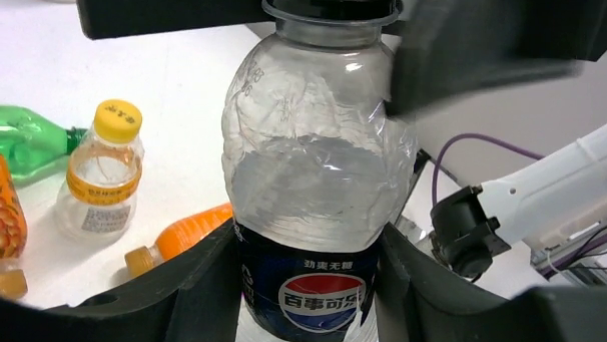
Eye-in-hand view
- If you stood where the camera is, facing the same way, which way, right or left, would you turn your head to look straight at the orange bottle @ (184, 234)?
= left
- For someone standing opposite the camera and facing it, is the orange bottle @ (184, 234) to their right or left of the green bottle @ (30, 133)?
= left
- To reach the green bottle @ (30, 133) from the image centre, should the gripper move towards or away from the image's left edge?
= towards
